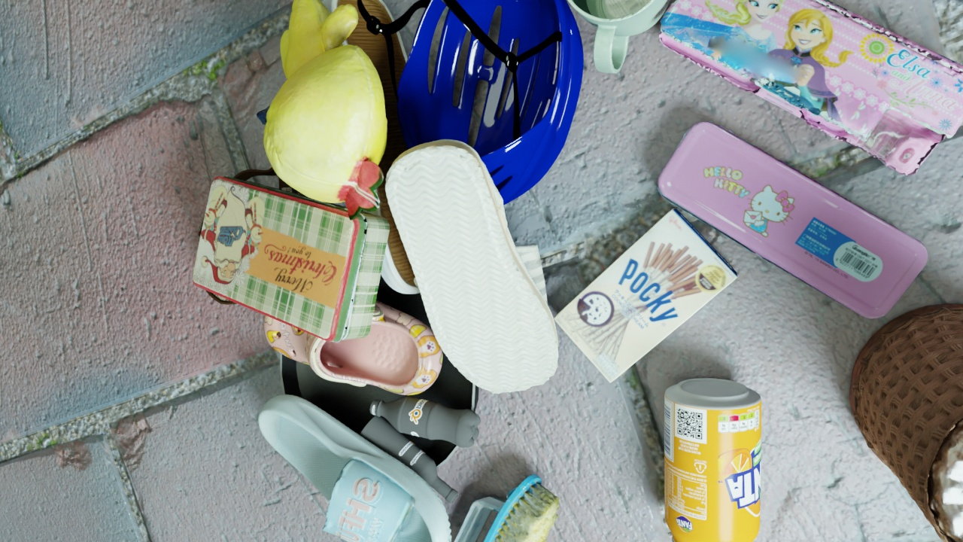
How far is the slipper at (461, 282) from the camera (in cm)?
60.3
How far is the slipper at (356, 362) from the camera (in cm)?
67.1
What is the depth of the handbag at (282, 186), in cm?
74.2
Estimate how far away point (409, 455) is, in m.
0.672
